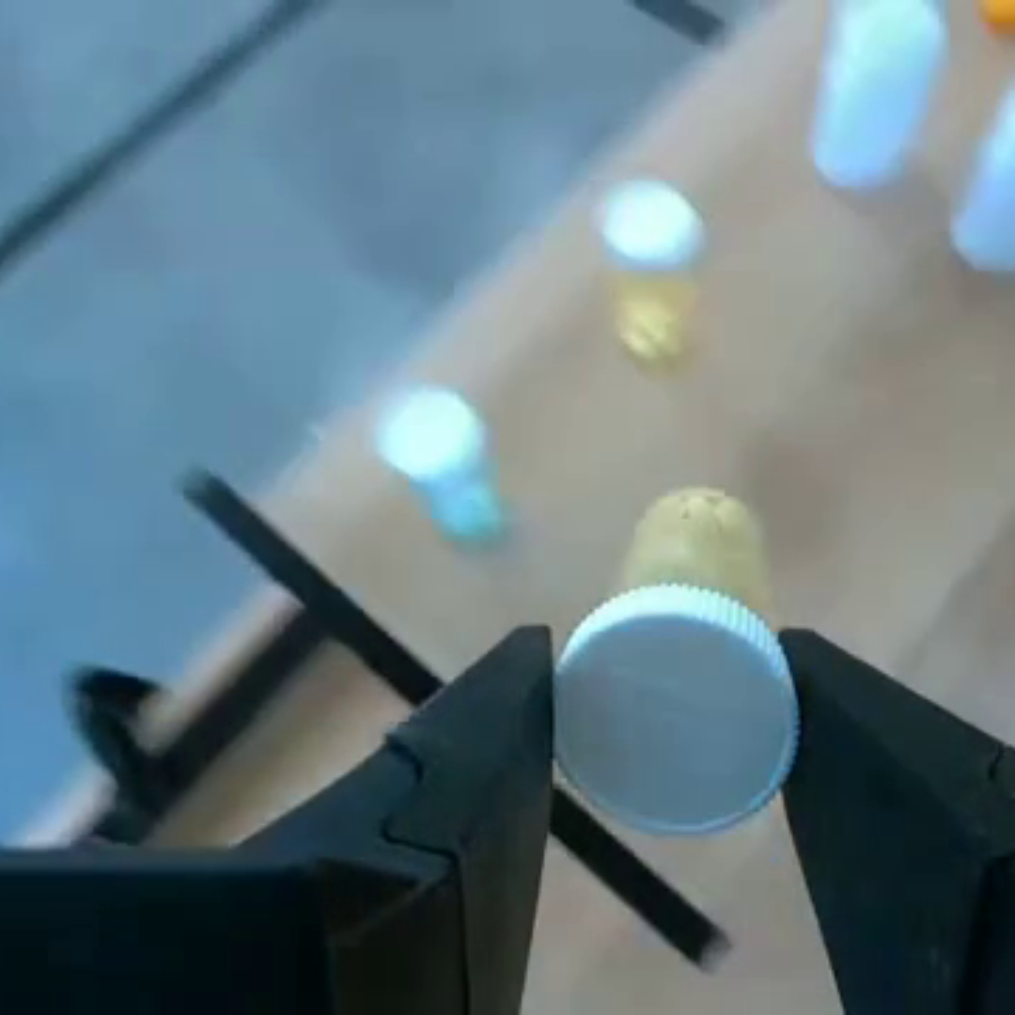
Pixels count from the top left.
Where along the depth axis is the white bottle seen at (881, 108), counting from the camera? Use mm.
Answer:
307 millimeters
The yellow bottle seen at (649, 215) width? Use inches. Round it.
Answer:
1 inch
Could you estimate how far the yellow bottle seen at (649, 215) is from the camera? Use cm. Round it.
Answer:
27 centimeters
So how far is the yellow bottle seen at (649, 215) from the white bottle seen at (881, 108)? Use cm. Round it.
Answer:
10 centimeters
